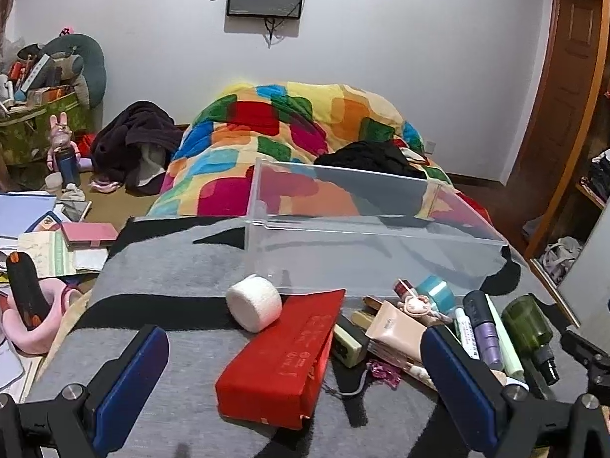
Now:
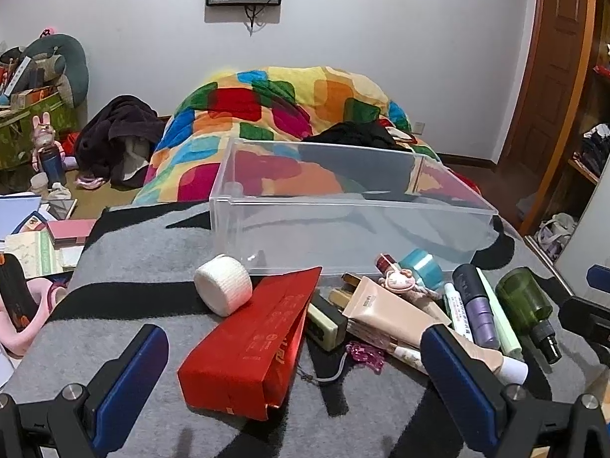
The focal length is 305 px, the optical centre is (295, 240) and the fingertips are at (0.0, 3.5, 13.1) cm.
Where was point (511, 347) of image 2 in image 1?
[513, 369]
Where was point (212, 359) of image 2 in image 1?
[247, 373]
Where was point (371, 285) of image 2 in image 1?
[391, 308]
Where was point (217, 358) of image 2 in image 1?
[252, 373]
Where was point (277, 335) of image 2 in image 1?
[310, 353]
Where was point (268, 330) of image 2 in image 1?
[300, 348]
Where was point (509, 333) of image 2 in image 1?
[512, 356]
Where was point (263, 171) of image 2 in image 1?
[281, 188]
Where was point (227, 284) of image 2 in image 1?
[260, 303]
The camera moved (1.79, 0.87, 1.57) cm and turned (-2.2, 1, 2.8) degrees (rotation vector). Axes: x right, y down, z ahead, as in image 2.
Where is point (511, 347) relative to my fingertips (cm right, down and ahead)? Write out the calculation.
Same point in image 1: (513, 369)
Lens distortion: too large to triangulate
Depth by eye ≈ 17.7 cm
Right of the camera ≈ 16.3 cm
Down from the camera ≈ 8.1 cm
From the fingertips = (right, down, depth) − fingertips = (16.3, 8.1, 17.7) − (0.0, 3.5, 13.1) = (16.3, 4.6, 4.6) cm
Would closing now pinch that exact spot? no
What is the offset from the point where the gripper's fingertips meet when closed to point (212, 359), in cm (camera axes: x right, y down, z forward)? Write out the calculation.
Same point in image 1: (247, 373)
Lens distortion: too large to triangulate
Depth by eye ≈ 14.9 cm
Right of the camera ≈ -4.4 cm
Down from the camera ≈ 6.3 cm
From the fingertips = (right, down, depth) − fingertips = (-4.4, 6.3, 14.9) − (0.0, 3.5, 13.1) = (-4.4, 2.8, 1.8) cm
Would closing now pinch that exact spot? no
